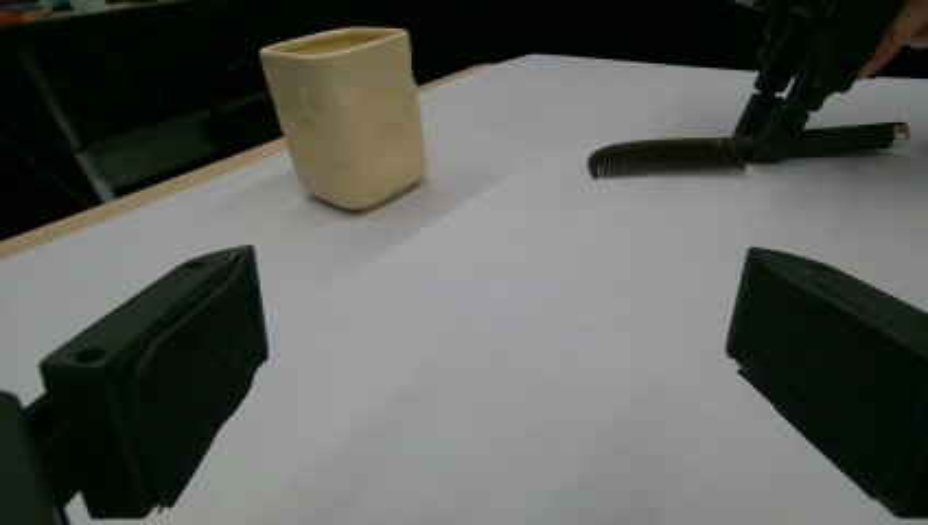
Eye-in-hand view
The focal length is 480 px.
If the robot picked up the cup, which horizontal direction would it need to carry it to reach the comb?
Right.
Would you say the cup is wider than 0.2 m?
No.
